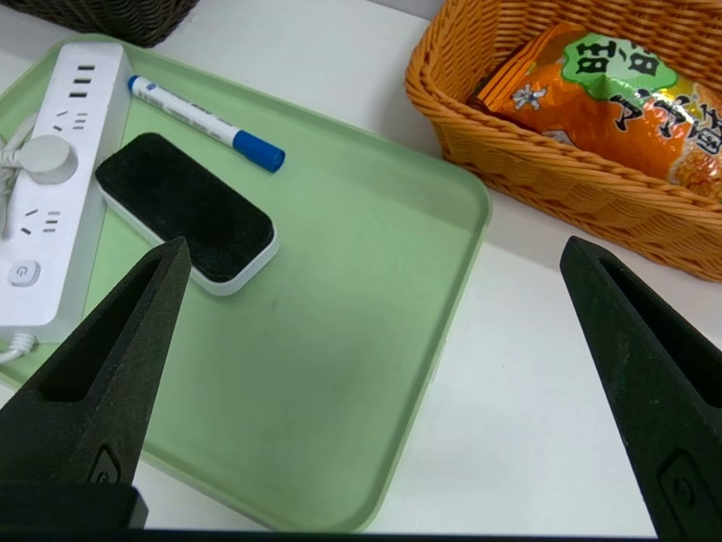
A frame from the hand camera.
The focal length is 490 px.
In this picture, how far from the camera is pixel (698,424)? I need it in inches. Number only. 2.9
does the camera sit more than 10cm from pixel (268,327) yes
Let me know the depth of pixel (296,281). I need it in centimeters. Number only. 32.5
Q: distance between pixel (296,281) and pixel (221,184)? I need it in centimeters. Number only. 8.0
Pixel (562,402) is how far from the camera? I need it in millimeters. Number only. 305
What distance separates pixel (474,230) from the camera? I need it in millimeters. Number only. 353
